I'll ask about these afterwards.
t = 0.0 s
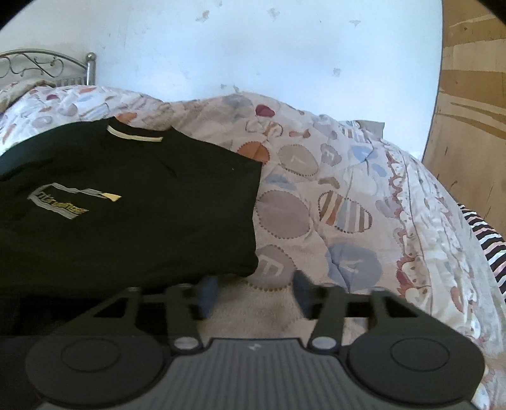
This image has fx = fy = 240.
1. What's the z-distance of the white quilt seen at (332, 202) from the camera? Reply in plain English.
Close to 0.300 metres.
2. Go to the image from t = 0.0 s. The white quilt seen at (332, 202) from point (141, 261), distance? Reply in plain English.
Best guess: 0.240 metres.
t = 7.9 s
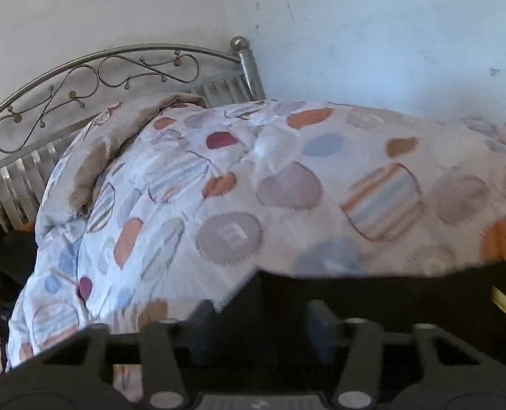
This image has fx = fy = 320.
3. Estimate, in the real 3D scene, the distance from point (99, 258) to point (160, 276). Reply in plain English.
I get 0.185 metres.
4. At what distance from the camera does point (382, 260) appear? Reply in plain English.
Its depth is about 0.242 metres.
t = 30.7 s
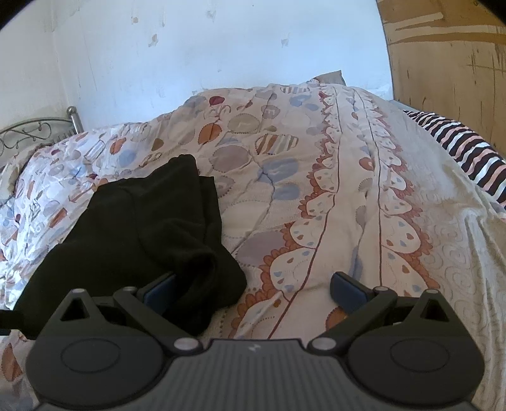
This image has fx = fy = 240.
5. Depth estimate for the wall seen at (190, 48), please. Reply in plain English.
Around 1.074 metres.
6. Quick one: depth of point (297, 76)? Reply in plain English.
1.125 metres, roughly.
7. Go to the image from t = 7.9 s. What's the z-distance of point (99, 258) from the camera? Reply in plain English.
Roughly 0.403 metres.
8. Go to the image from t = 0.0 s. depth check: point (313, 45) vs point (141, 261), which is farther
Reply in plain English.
My answer is point (313, 45).
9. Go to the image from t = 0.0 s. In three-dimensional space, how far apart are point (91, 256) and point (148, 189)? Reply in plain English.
About 0.128 metres.
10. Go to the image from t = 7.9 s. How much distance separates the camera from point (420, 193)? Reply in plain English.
0.261 metres or so.
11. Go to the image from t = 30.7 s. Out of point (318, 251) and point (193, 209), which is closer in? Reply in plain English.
Point (318, 251), it seems.
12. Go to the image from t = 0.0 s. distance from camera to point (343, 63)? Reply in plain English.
0.944 metres.
